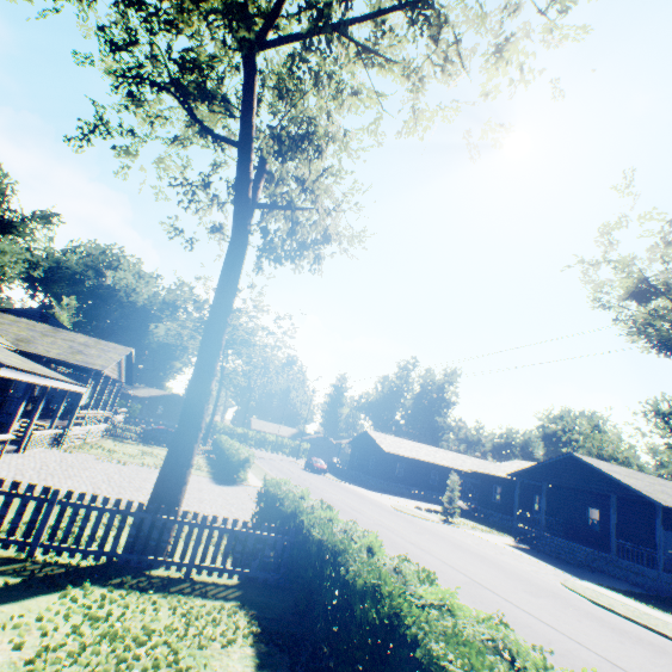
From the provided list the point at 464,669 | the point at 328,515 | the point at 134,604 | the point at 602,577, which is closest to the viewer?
the point at 464,669

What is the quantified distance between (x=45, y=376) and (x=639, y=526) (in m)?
35.8

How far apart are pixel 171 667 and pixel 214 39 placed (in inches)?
697

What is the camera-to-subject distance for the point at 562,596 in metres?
14.8

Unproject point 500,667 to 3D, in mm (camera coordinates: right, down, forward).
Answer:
(1651, 3325, 3873)

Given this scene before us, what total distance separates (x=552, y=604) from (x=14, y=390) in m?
28.0

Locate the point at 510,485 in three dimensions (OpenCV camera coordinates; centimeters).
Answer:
(1681, 1439, 3703)

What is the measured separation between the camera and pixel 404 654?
4473 millimetres

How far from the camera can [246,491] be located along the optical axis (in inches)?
843

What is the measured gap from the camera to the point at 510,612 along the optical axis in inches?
444

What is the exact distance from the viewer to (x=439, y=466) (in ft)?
161

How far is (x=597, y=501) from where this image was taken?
29088 mm

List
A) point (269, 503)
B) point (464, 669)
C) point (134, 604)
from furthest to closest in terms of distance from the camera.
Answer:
point (269, 503)
point (134, 604)
point (464, 669)

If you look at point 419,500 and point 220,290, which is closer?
point 220,290

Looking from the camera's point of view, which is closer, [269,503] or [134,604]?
[134,604]

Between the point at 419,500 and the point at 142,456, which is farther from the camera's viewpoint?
the point at 419,500

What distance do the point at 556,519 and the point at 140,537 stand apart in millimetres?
33258

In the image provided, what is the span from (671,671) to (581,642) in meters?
2.02

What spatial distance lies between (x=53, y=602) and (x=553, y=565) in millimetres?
24185

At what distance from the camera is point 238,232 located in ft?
34.4

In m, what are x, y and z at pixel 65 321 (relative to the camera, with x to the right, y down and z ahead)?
(-49.17, -2.60, 69.36)

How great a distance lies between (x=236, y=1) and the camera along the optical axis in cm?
820

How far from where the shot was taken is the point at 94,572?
7.42 meters
